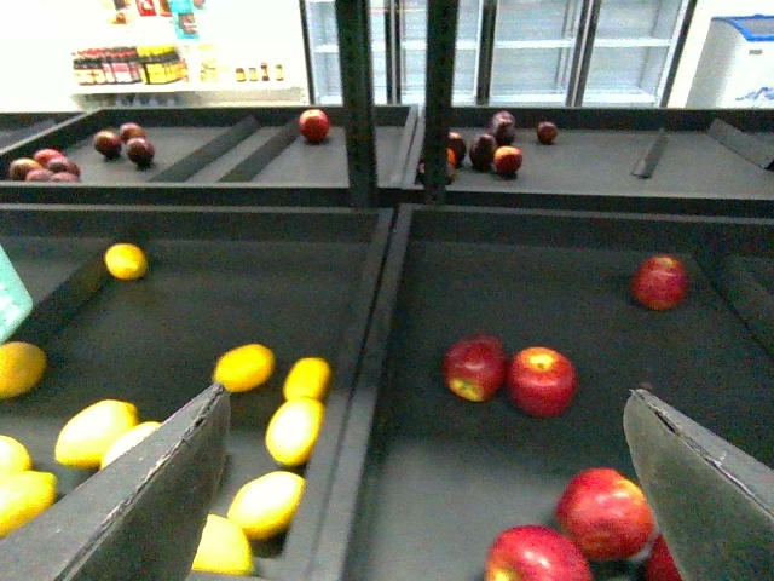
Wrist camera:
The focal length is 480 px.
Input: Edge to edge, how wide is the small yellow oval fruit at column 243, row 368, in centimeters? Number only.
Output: 7.6
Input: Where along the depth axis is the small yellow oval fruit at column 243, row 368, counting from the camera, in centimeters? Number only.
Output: 64.5
